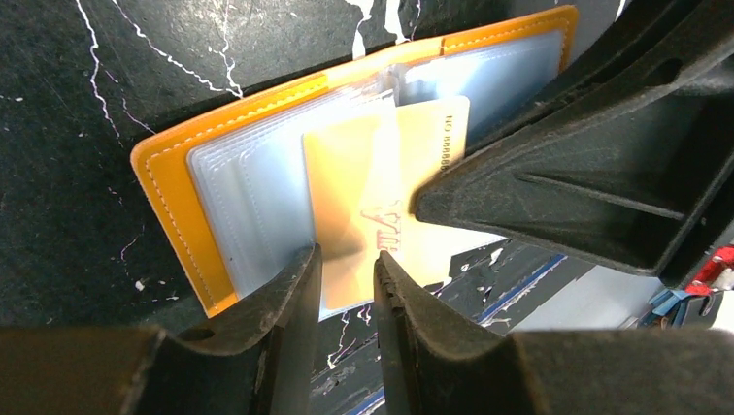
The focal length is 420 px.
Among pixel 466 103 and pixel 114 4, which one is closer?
pixel 114 4

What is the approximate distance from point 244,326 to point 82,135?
2.49 inches

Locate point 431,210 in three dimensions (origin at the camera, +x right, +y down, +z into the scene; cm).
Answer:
(2.2, 0.1, 14.8)

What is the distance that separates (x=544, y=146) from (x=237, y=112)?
0.093 meters

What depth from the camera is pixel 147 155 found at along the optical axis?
0.102 metres

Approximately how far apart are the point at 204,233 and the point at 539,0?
5.92 inches

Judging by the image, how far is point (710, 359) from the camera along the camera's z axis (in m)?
0.033

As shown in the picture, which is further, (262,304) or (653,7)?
(653,7)

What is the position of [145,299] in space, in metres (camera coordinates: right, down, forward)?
(-0.071, 0.029, 0.131)

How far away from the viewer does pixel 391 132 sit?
5.34 inches

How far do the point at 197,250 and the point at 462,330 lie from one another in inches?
3.28

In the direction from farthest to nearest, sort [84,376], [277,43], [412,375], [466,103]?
1. [466,103]
2. [277,43]
3. [412,375]
4. [84,376]

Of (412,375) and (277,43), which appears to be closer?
(412,375)

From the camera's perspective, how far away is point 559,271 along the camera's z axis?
1.150 feet

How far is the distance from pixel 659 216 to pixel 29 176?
0.586 feet

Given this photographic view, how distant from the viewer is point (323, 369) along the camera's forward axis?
0.718ft

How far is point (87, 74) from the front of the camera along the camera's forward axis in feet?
0.297

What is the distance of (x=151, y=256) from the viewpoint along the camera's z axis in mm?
124

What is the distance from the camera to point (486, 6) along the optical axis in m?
0.149

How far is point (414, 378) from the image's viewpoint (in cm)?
6.2

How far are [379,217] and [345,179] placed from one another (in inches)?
0.88

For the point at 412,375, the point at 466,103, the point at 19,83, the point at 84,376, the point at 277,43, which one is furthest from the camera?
the point at 466,103

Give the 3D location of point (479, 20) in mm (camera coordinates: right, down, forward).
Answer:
(40, -67, 151)
